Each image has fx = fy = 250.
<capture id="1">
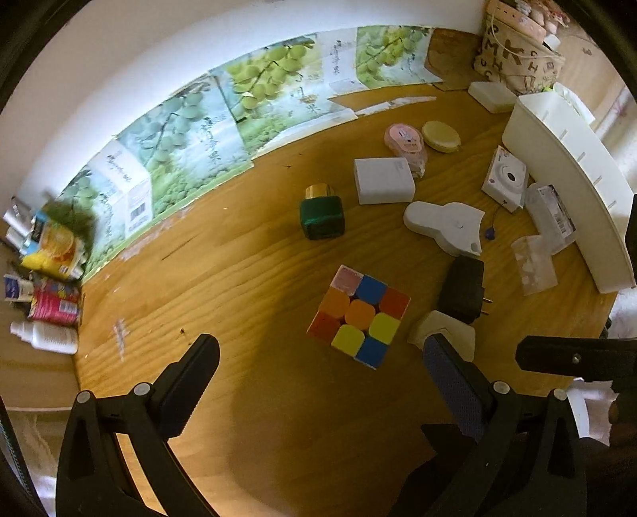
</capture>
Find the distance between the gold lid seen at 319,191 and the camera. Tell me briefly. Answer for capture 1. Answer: It's roughly 21.6 centimeters from the lens.
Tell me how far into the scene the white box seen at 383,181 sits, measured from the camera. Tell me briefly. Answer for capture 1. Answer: Around 21.9 centimeters.
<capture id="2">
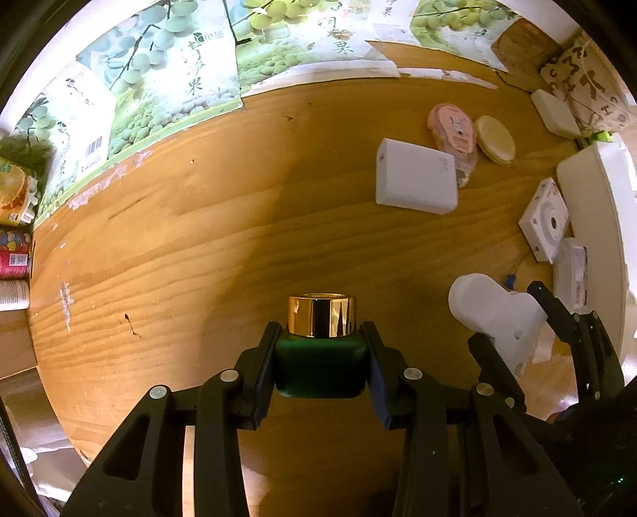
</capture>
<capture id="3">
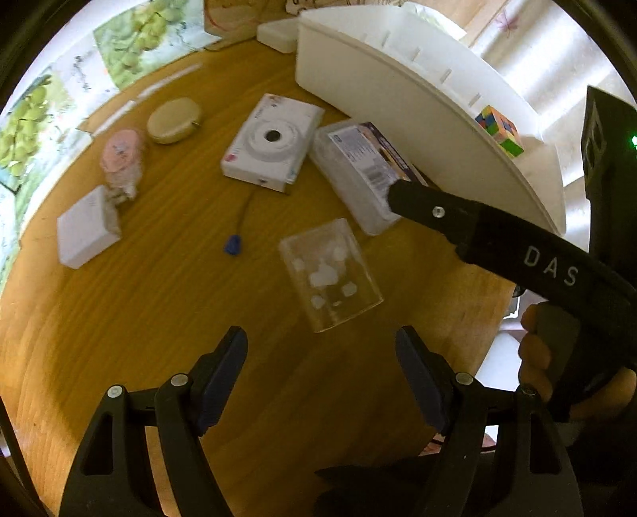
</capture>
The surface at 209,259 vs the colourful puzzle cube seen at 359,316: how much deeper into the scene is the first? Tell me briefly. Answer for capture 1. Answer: Close to 8.4 centimeters.
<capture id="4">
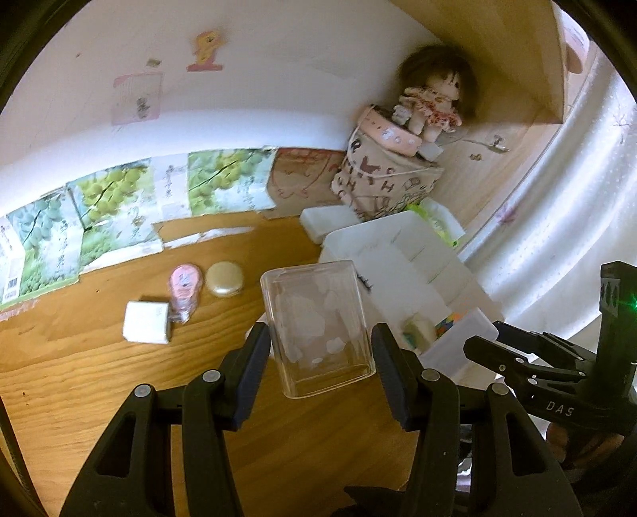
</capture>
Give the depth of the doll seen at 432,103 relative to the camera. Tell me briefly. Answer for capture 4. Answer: Close to 34.7 centimeters.
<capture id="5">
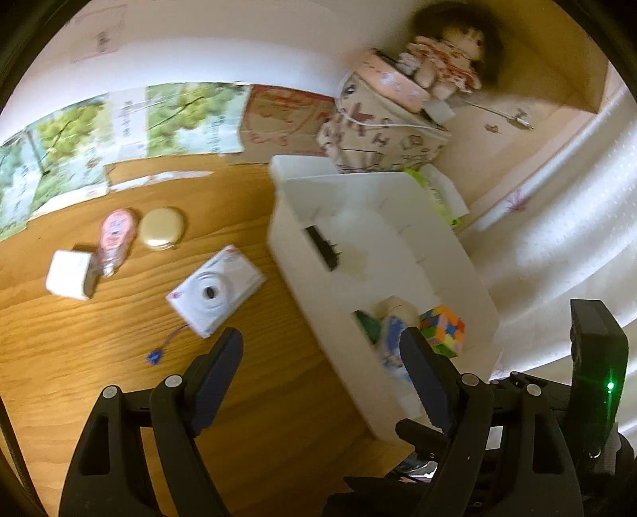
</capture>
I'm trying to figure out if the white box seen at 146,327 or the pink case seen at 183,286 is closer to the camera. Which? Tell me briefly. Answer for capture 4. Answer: The closer one is the white box.
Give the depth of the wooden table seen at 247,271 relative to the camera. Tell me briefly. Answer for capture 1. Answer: Looks like 23.3 centimeters.
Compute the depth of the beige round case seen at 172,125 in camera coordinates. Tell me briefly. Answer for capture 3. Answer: Roughly 15.7 centimeters from the viewpoint.
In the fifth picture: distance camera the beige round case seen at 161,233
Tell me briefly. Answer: About 22.4 centimeters from the camera.
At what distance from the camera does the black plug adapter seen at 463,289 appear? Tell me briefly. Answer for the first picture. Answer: It's 18.4 centimeters away.
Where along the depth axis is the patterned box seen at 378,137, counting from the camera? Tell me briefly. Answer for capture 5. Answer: About 32.3 centimeters.
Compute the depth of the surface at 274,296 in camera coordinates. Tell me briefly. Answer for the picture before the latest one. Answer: About 12.6 centimeters from the camera.
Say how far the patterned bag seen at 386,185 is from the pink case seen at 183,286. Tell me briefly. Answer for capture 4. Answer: Roughly 37.4 centimeters.
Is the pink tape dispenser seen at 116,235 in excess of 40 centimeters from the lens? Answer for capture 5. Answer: nope
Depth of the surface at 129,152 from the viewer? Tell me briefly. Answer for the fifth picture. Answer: I'd say 25.6 centimeters.
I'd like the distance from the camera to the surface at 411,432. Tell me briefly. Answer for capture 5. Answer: 12.7 centimeters or so.
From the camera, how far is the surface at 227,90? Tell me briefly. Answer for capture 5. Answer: 26.8 centimeters from the camera.
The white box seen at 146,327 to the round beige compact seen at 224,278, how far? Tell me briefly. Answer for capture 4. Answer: Approximately 12.3 centimeters.
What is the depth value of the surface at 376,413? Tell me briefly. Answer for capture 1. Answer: Close to 18.2 centimeters.
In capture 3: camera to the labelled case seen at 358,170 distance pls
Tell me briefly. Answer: The camera is 15.7 centimeters from the labelled case seen at 358,170.
